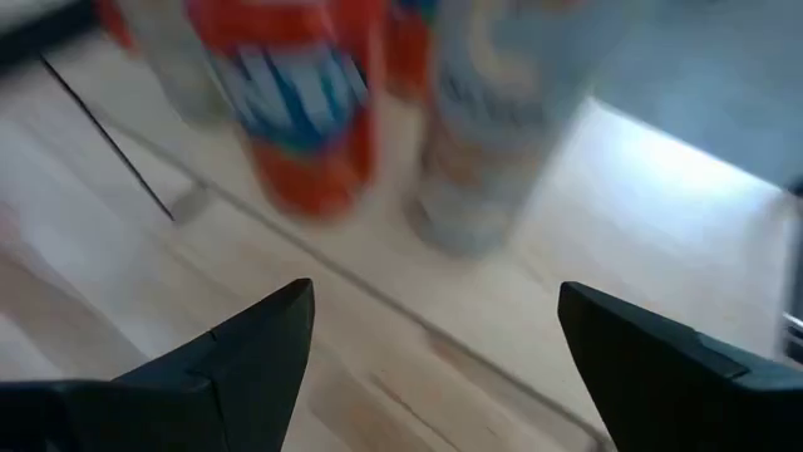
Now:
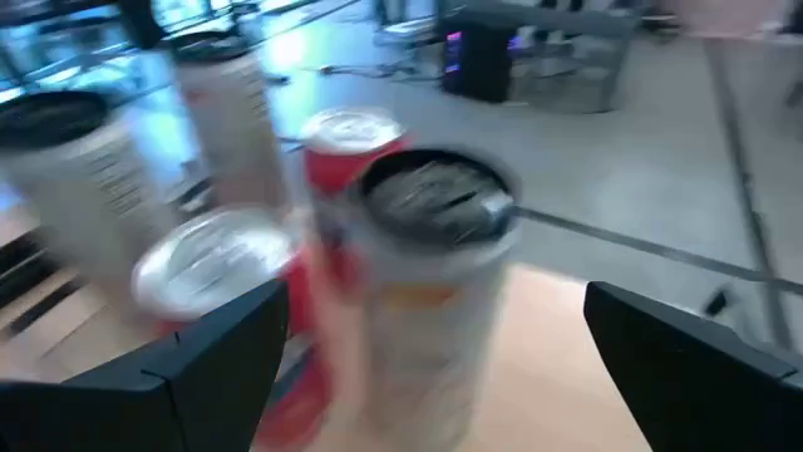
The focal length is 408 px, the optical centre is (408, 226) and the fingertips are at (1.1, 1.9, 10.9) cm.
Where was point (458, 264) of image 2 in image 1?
out of view
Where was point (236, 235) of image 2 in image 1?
out of view
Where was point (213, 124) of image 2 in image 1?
out of view
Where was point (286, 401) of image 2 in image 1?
[318, 160]
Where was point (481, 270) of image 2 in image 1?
out of view
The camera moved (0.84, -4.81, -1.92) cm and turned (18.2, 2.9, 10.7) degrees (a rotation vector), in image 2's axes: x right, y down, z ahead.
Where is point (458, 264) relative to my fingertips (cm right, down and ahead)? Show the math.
In image 1: out of view, so can't triangulate
Estimated depth ≈ 11.2 cm
Right of the camera = (x − centre x) × depth / focal length = (458 − 408) × 11.2 / 408 = 1.4 cm
Down from the camera = (y − centre y) × depth / focal length = (264 − 226) × 11.2 / 408 = 1.0 cm
Offset = (right, down, depth) − fingertips = (1.4, 1.0, 11.2) − (1.1, 1.9, 10.9) = (0.3, -0.9, 0.3) cm
Between the fingers? maybe
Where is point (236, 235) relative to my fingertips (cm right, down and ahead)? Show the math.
In image 1: out of view, so can't triangulate
Estimated depth ≈ 16.3 cm
Right of the camera = (x − centre x) × depth / focal length = (236 − 408) × 16.3 / 408 = -6.9 cm
Down from the camera = (y − centre y) × depth / focal length = (235 − 226) × 16.3 / 408 = 0.4 cm
Offset = (right, down, depth) − fingertips = (-6.9, 0.4, 16.3) − (1.1, 1.9, 10.9) = (-8.0, -1.5, 5.4) cm
Between the fingers? no
